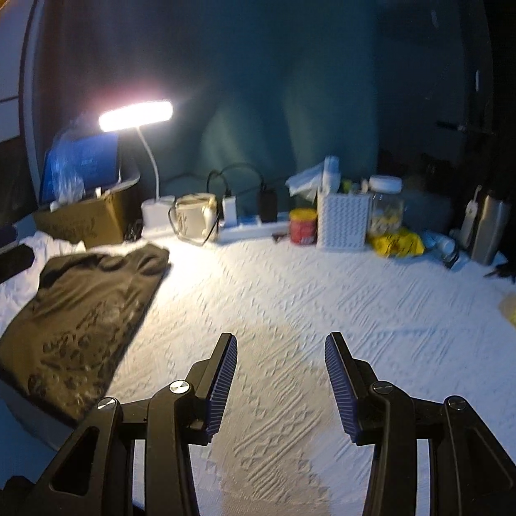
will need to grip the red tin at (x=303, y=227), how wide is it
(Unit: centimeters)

~5.5 centimeters

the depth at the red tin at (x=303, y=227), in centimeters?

~50.0 centimeters

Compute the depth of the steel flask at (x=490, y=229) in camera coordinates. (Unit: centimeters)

~38.7 centimeters

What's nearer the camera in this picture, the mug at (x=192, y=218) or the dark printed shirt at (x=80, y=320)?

The dark printed shirt

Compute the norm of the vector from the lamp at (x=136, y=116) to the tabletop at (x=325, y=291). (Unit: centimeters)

~47.7 centimeters

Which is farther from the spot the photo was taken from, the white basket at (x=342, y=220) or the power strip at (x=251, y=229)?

The power strip

